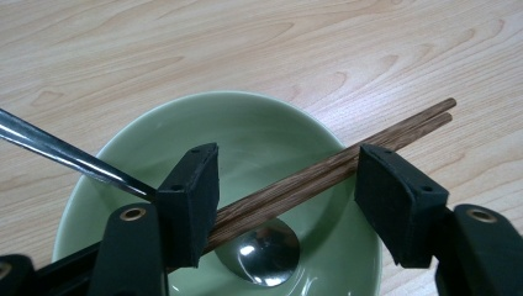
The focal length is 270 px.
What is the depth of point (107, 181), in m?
0.11
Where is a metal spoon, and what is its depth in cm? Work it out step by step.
Pixel: (268, 253)
Endpoints: (235, 273), (297, 240)
Apparent size = sqrt((297 - 235)^2 + (273 - 240)^2) = 70 px
True size: about 3.7 cm
Depth = focal length * true size / apparent size = 270 * 3.7 / 70 = 14.3 cm
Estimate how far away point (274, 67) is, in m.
0.21
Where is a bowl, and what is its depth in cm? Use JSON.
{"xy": [259, 131], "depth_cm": 13.6}
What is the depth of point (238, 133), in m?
0.14
